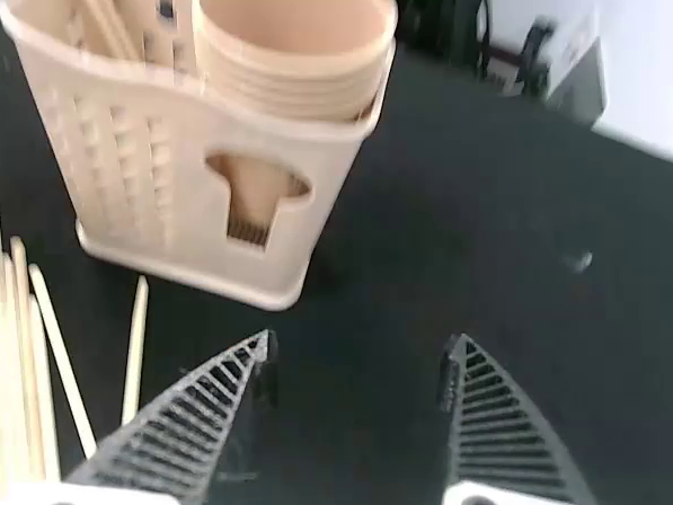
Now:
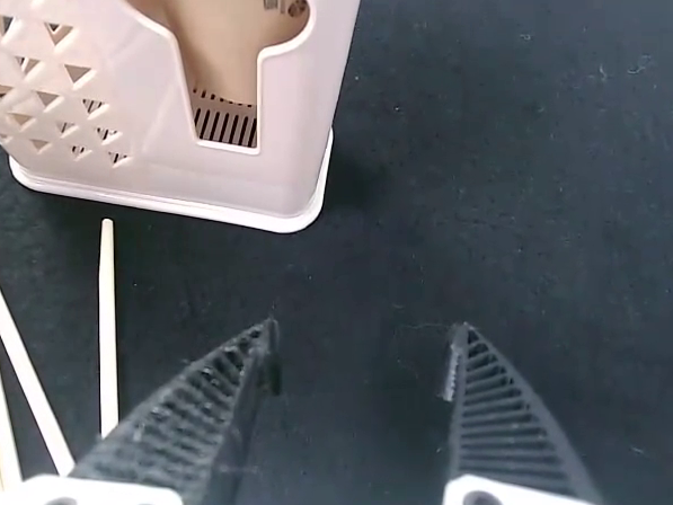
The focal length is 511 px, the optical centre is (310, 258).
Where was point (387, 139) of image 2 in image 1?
[355, 248]
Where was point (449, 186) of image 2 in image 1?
[395, 289]
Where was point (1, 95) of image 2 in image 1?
[97, 189]
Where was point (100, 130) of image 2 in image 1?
[158, 220]
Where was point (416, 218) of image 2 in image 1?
[369, 309]
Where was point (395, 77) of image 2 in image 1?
[366, 204]
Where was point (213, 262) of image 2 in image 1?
[217, 322]
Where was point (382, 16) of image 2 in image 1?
[362, 158]
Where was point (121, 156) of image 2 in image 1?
[167, 239]
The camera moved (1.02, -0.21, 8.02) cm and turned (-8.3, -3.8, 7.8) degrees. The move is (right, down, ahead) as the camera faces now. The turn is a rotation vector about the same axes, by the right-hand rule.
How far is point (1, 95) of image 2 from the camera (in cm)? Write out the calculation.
Same point in image 1: (97, 189)
Lens distortion: small
Corrected for the turn = (97, 189) rotated by (8.3, 3.8, -7.8) degrees = (118, 142)
Parallax in x = 118 - 1 = 117 px
Pixels from centre = 118 - 310 = -192 px
Depth = (focal length · move right - pixels from centre · move ahead) / parallax = (511 · 1.02 - (-192) · 8.02) / 117 = (521.22 - (-1539.84)) / 117 = 2061.06 / 117 = 17.6 cm
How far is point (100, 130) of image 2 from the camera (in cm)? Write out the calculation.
Same point in image 1: (158, 220)
Lens distortion: small
Corrected for the turn = (158, 220) rotated by (8.3, 3.8, -7.8) degrees = (183, 165)
Parallax in x = 183 - 100 = 83 px
Pixels from centre = 183 - 310 = -127 px
Depth = (focal length · move right - pixels from centre · move ahead) / parallax = (511 · 1.02 - (-127) · 8.02) / 83 = (521.22 - (-1018.54)) / 83 = 1539.76 / 83 = 18.6 cm
